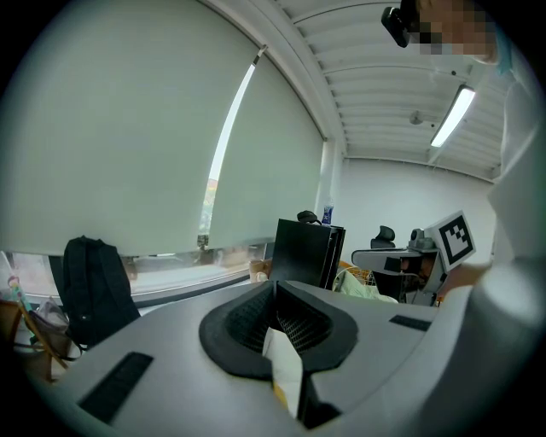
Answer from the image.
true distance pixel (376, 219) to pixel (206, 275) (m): 3.20
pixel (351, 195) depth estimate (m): 2.70
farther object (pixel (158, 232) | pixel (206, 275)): pixel (206, 275)
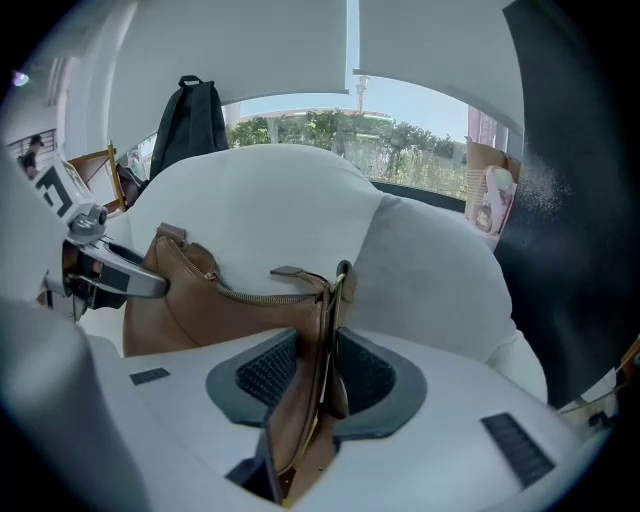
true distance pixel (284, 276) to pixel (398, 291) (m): 0.12
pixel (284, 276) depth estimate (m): 0.16
